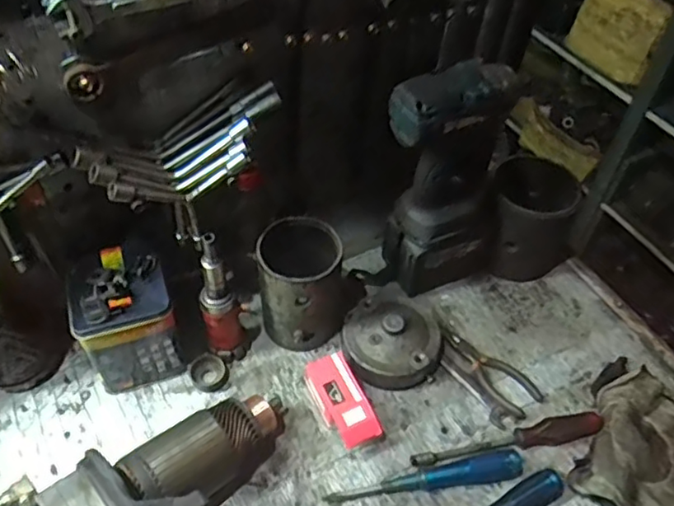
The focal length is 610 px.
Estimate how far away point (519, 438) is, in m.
0.619
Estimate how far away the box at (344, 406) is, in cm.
64.5
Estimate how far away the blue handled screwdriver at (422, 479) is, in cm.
60.6
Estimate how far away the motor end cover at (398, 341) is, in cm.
69.3
